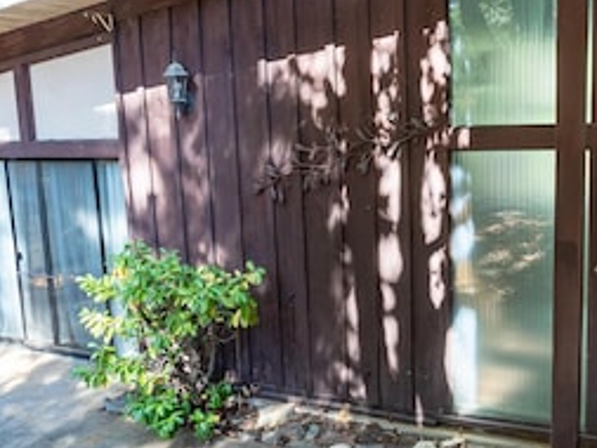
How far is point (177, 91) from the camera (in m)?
4.410
